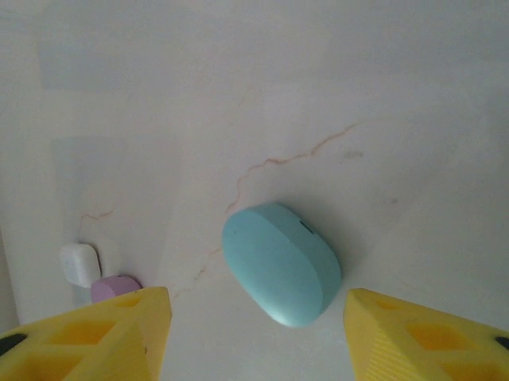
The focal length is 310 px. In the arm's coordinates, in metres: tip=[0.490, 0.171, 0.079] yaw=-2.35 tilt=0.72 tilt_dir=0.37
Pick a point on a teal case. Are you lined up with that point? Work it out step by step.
Teal case: pixel (281, 262)
Going straight down, the gripper lands at: (322, 257)
Error right in the image ~ -0.016 m
Error up in the image ~ -0.004 m
Image right, in the arm's axes = (cos(yaw), sin(yaw)) = (cos(-2.35), sin(-2.35)) = (-0.703, -0.711)
Image up, in the arm's axes = (-sin(yaw), cos(yaw)) = (0.711, -0.703)
Move = error right * image right + error up * image up = -0.016 * (-0.703, -0.711) + (-0.004) * (0.711, -0.703) = (0.008, 0.014) m
Goal = tip + move = (0.490, 0.171) + (0.008, 0.014) = (0.498, 0.185) m
Length of the move = sqrt(0.008**2 + 0.014**2) = 0.016 m
Lined up (within 0.02 m)? 0.016 < 0.02, so yes
